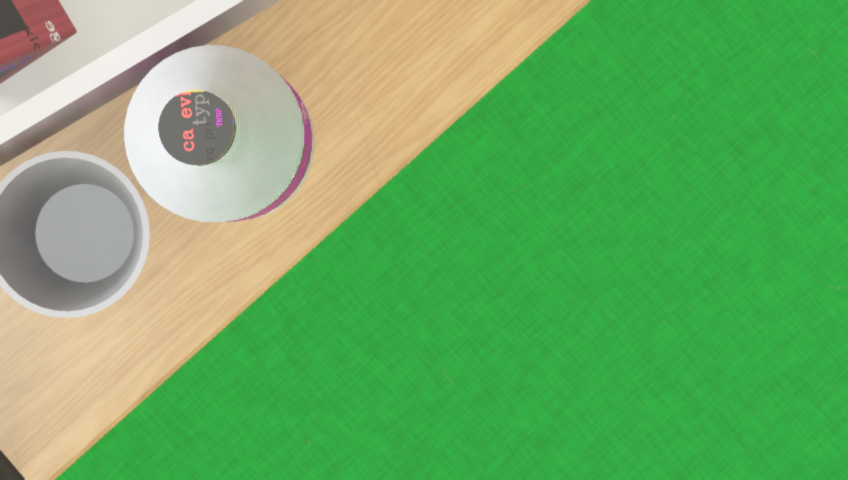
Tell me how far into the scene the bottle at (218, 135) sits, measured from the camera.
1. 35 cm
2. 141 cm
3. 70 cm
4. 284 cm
2

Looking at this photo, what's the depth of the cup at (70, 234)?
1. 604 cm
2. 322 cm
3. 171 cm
3

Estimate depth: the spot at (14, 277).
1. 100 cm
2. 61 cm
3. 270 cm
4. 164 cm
4

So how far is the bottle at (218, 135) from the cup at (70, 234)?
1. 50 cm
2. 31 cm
2

